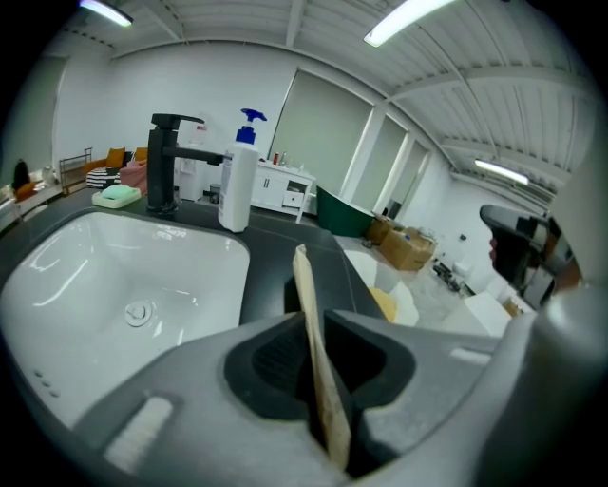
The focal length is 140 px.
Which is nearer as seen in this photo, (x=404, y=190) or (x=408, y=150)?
(x=408, y=150)

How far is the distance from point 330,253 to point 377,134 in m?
3.984

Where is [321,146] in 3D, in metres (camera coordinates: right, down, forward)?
(0.237, -2.182, 2.923)

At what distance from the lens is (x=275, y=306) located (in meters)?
0.187

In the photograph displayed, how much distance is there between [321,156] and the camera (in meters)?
3.051

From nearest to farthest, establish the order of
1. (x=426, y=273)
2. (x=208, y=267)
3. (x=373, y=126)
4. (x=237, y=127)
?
(x=208, y=267)
(x=237, y=127)
(x=373, y=126)
(x=426, y=273)

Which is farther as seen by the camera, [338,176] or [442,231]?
[442,231]

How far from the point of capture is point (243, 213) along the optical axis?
284 mm

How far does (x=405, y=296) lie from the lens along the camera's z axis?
140.0 cm

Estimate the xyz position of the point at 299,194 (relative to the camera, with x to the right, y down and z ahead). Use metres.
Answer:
(-0.215, -0.880, 2.614)

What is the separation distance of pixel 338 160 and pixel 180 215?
142.85 inches

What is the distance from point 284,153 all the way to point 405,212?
407.8 cm

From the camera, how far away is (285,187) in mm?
2507

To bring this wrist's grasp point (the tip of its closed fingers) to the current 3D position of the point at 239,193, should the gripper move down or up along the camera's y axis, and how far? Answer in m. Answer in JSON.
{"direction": "up", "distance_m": 0.146}

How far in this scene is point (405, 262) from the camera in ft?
8.659

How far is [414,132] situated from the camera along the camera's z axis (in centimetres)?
295.0

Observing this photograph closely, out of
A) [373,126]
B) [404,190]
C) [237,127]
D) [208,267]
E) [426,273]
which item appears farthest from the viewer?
[404,190]

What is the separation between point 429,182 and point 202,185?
6.459 meters

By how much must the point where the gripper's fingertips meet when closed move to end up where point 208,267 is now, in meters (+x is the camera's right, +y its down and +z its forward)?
(-0.181, -0.008, 0.100)

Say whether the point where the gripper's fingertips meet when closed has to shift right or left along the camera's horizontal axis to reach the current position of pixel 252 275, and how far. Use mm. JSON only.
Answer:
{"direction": "left", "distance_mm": 104}

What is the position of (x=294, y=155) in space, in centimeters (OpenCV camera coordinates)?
(-38.3, -191.3, 290.3)

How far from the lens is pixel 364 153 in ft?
10.052

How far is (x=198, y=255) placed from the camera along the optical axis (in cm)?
22.1

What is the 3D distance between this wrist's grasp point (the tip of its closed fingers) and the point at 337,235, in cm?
314.0

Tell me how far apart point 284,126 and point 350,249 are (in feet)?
9.613

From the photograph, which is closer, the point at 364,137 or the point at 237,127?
the point at 237,127

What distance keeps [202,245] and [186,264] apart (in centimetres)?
5.7
